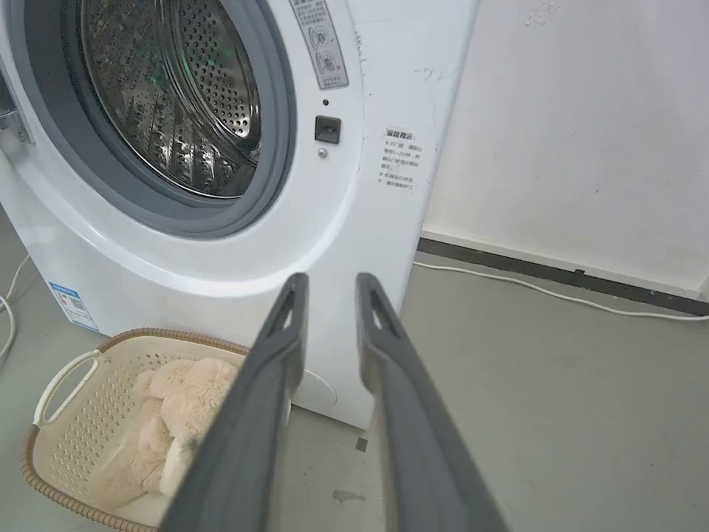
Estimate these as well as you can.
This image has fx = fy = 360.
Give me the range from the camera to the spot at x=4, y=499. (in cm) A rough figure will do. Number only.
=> 46
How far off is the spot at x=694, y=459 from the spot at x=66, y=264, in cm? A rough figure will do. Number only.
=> 109
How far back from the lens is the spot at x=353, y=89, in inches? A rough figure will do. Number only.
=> 11
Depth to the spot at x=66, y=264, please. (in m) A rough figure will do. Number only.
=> 0.54
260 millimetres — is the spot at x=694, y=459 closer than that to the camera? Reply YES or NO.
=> NO
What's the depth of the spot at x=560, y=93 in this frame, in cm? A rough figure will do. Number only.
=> 69
